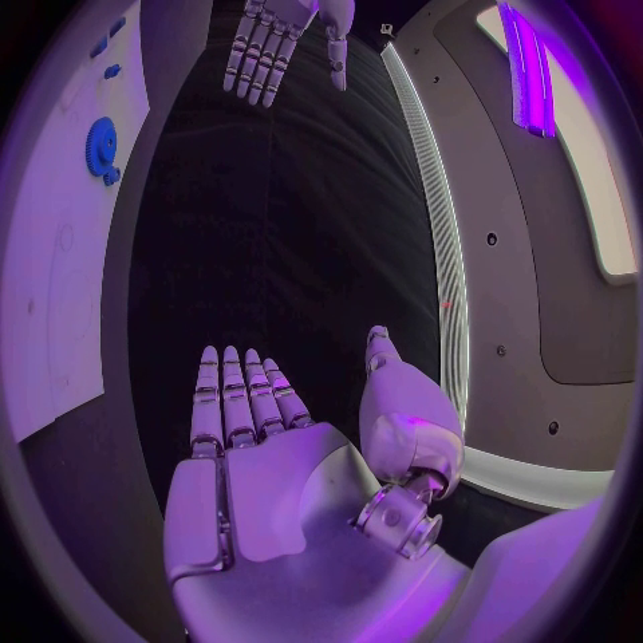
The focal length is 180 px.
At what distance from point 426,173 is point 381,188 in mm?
767

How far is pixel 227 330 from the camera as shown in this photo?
574 mm

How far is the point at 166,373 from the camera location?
465 mm

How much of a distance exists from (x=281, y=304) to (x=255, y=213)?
307 millimetres

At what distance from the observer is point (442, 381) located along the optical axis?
1129 mm

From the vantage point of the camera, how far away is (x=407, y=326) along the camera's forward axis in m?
1.02

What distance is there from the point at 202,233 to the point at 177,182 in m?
0.22

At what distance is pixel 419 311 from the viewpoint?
3.578 feet

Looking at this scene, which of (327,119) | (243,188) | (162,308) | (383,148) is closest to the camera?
(162,308)

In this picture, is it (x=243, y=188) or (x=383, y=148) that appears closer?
(x=243, y=188)

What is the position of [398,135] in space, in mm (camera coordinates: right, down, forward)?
(719, -1301, 1177)

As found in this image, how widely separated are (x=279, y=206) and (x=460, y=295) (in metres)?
1.36

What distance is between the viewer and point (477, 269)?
1.00 m

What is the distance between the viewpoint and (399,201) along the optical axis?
3.494 feet

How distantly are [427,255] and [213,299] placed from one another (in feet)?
4.57

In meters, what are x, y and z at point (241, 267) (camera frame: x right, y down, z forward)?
(-0.267, -0.154, 0.607)

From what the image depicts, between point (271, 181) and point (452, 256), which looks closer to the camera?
point (271, 181)

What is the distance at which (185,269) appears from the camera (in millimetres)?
512

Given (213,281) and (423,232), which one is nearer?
(213,281)

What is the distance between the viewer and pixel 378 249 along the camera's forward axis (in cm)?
92.8

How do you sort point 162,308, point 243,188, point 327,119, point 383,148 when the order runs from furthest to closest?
1. point 383,148
2. point 327,119
3. point 243,188
4. point 162,308

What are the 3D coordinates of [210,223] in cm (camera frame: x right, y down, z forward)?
(-38.1, -28.3, 55.5)

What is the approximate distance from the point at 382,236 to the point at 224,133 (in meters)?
0.91
